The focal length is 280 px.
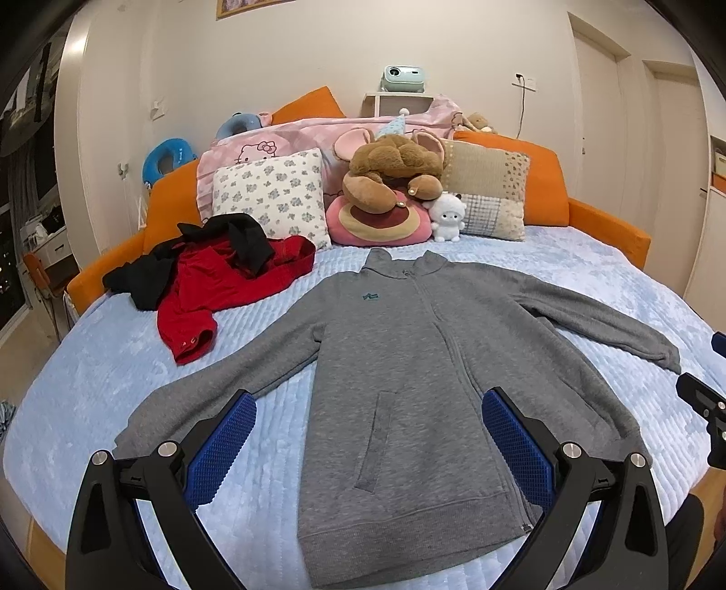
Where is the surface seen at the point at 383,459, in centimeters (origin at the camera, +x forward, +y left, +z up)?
(26.6, -2.0, -15.4)

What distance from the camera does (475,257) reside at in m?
0.764

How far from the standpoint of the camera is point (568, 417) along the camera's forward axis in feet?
0.870

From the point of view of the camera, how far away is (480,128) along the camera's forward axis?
104.8 centimetres

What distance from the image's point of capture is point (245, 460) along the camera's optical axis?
0.296 metres

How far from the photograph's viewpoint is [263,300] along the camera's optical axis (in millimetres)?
630

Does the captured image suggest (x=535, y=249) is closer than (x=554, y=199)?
Yes

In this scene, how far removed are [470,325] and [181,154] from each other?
145.0cm

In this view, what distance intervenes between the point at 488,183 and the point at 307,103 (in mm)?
846

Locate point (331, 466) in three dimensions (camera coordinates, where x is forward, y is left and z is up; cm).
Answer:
(25.9, 3.5, -16.0)

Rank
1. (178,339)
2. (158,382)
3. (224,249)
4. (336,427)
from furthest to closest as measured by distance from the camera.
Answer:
(224,249), (178,339), (158,382), (336,427)

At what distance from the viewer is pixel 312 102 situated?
0.966 m

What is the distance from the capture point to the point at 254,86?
0.934 meters

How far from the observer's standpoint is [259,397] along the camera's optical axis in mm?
378

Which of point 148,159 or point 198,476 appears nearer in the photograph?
point 198,476

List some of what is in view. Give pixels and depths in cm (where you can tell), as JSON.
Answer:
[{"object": "small white shelf", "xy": [394, 102], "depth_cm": 94.4}, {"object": "pillows", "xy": [272, 195], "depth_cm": 79.2}, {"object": "teal projector", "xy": [405, 78], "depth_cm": 89.1}, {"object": "bed", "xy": [100, 363]}, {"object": "grey hoodie", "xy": [409, 386], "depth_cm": 34.7}]

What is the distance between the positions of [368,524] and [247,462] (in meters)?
0.176

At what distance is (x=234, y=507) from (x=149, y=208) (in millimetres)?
1273
